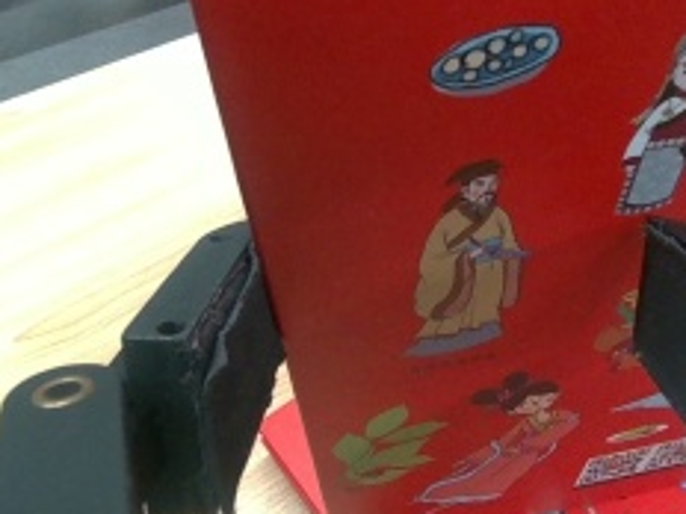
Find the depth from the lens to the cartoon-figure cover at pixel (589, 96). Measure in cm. 7.6
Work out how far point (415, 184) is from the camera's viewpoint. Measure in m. 0.081
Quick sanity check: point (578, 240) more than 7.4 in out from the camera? No
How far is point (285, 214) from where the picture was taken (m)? 0.082
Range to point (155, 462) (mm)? 75
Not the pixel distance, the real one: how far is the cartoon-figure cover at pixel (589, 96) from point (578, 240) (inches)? 1.0
